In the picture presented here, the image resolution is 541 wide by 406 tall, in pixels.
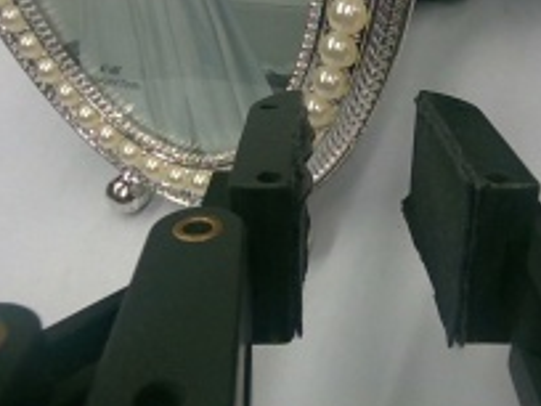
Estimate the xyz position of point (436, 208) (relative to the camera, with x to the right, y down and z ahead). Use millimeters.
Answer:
(27, 1, 93)

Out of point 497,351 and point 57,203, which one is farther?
point 57,203

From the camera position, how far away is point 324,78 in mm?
114

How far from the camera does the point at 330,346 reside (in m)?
0.140

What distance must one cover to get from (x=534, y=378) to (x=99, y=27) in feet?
0.432

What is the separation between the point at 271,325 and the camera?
87mm

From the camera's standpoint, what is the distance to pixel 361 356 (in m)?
0.136

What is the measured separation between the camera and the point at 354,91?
112 mm

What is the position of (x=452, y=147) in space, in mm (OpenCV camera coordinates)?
(28, -9, 87)

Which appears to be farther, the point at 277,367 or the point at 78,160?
the point at 78,160

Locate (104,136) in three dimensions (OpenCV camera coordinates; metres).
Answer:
(-0.046, -0.019, 0.166)

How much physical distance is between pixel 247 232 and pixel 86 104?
103 mm

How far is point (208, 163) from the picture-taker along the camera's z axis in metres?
0.155

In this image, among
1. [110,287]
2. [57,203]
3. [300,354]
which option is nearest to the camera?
[300,354]

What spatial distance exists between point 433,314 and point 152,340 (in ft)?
0.303

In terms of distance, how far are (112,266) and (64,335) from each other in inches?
4.11

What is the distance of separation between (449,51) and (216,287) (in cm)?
13.7

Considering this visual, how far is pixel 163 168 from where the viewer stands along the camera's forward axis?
0.530ft

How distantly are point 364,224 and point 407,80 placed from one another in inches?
1.99

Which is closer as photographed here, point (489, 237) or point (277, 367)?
point (489, 237)

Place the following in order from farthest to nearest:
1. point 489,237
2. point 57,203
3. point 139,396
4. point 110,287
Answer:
point 57,203 → point 110,287 → point 489,237 → point 139,396

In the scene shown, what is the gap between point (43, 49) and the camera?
0.163 metres

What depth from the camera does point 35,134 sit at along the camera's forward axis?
0.216 metres
